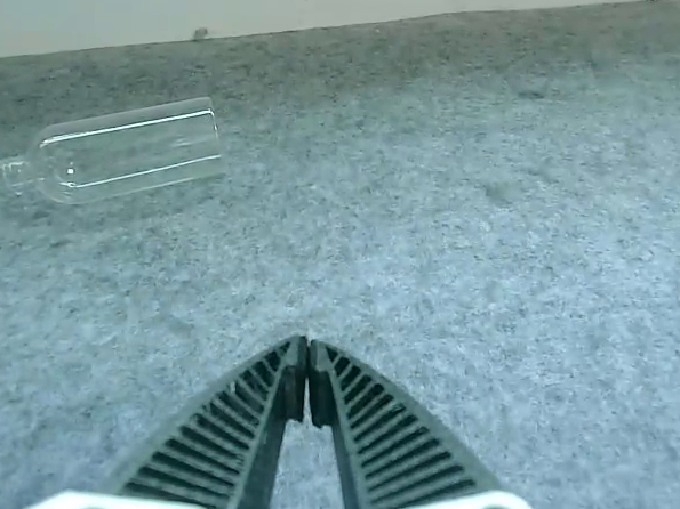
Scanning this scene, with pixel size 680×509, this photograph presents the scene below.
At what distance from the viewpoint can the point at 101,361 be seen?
21.4cm

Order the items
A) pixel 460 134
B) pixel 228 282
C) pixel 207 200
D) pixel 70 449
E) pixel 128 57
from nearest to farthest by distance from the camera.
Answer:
1. pixel 70 449
2. pixel 228 282
3. pixel 207 200
4. pixel 460 134
5. pixel 128 57

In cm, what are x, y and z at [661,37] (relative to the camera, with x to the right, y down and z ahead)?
(25.1, -17.0, 39.9)

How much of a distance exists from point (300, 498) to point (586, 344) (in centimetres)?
13.2

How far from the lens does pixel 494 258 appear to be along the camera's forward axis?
249mm

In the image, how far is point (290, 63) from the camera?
1.217 ft

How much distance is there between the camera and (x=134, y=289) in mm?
238

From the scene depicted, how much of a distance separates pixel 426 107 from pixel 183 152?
0.509 feet

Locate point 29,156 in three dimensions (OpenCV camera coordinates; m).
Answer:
(-0.181, -0.057, 0.302)

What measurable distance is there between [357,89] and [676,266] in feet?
0.706

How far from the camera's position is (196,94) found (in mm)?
346

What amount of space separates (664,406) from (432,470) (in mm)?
159

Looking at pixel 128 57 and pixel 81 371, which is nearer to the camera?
pixel 81 371

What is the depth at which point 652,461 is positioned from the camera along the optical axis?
18.5 cm

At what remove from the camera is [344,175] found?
290 millimetres

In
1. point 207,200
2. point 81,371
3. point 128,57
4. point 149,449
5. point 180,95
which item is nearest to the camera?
point 149,449

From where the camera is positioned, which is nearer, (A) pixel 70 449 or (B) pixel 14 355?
(A) pixel 70 449

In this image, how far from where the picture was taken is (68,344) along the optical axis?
219mm

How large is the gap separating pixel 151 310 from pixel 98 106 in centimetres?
17.7

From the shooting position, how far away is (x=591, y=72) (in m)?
0.362

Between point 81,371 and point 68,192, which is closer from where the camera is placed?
point 81,371

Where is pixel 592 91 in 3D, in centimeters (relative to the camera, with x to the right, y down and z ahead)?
(17.0, -10.9, 34.5)

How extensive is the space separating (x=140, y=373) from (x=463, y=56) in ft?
1.008
